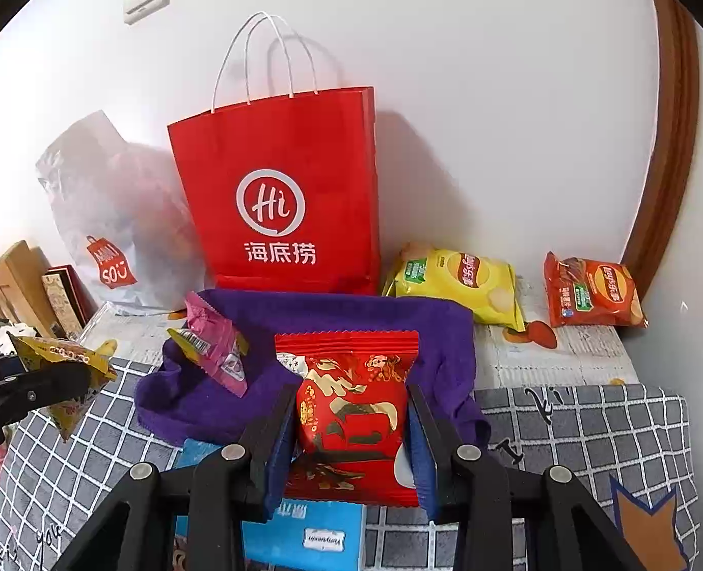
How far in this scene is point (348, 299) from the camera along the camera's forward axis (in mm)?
381

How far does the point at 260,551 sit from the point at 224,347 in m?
0.205

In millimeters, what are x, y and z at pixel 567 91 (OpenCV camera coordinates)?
(289, -272, 290)

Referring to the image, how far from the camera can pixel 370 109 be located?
0.284 metres

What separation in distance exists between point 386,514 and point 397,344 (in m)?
0.192

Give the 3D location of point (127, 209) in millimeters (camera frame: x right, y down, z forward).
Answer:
(-283, -104, 318)

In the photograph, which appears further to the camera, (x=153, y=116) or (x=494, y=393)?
(x=153, y=116)

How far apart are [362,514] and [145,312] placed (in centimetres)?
44.9

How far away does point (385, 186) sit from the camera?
42.2 cm

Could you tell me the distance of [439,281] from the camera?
1.276 feet

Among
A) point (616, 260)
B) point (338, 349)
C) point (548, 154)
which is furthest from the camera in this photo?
point (616, 260)

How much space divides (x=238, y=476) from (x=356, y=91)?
0.288 metres

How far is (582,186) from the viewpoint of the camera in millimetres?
365

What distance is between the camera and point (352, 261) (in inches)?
14.24

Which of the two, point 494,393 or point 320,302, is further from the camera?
point 320,302

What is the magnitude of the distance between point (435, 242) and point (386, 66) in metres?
0.265

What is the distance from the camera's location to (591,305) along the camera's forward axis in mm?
352

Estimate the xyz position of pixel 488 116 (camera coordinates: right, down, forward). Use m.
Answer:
(0.177, -0.225, 0.342)

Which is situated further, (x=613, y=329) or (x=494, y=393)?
(x=613, y=329)

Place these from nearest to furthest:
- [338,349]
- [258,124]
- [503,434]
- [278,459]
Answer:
[278,459] → [338,349] → [503,434] → [258,124]

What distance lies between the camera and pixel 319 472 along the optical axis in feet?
0.281

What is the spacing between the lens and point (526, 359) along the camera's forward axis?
32.9 centimetres

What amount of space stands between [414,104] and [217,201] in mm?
273
